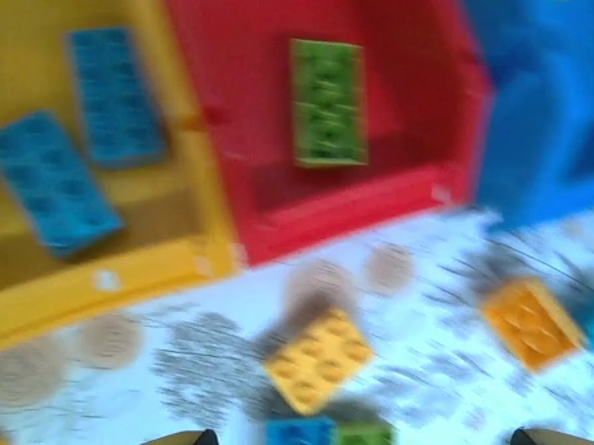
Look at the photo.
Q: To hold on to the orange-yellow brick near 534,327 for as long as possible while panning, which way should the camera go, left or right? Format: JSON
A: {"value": "right"}
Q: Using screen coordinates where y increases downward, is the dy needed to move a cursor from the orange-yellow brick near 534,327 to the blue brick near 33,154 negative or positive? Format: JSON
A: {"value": "negative"}
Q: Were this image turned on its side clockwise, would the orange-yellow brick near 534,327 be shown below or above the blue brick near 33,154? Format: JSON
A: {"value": "below"}
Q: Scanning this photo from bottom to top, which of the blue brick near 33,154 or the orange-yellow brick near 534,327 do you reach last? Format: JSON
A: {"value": "the blue brick"}
